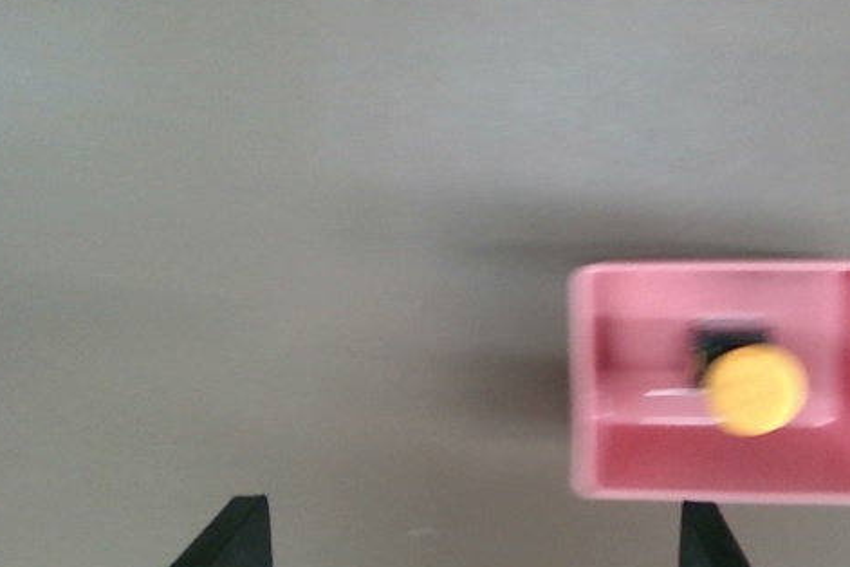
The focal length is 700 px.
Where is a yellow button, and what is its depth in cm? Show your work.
Location: (758, 383)
Opposite edges: (748, 347), (765, 432)
Apparent size = √((765 − 748)² + (432 − 347)²) = 87 px
Actual size ≈ 3.8 cm
Distance from the camera = focal length × actual size / apparent size = 700 × 3.8 / 87 = 30.6 cm
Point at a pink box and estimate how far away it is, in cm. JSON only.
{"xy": [650, 441], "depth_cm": 36.9}
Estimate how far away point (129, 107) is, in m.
0.397
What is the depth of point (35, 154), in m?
0.407
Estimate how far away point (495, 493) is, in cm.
40.7
